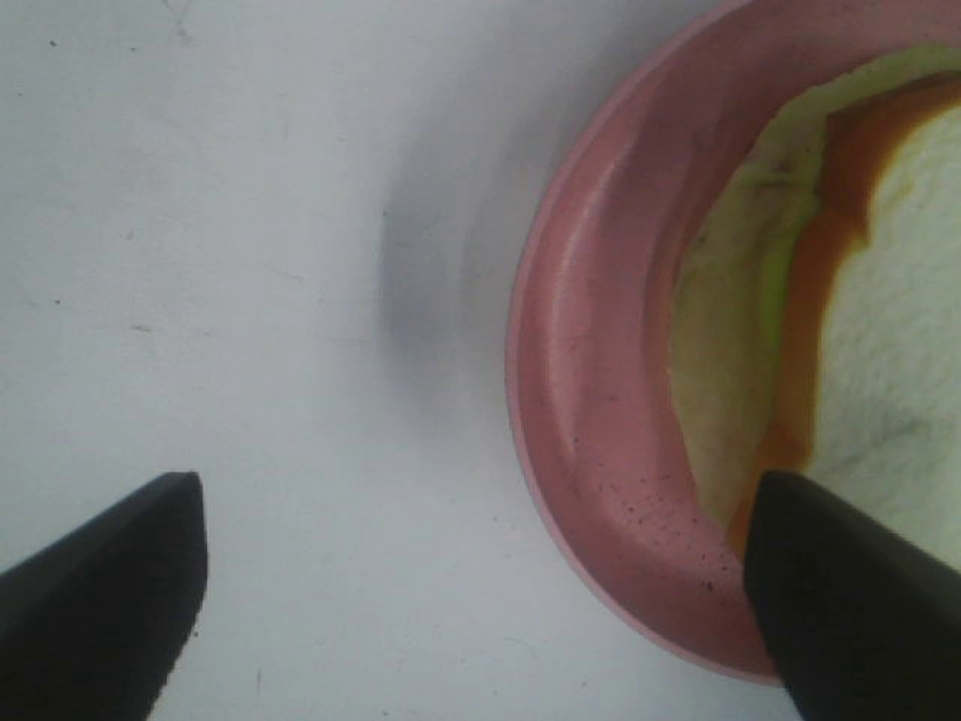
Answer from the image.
Please say distance from gripper finger tip until the sandwich at [901, 271]. No need to be exact.
12 cm
To center the gripper on the pink plate at [593, 376], go left or right?
right
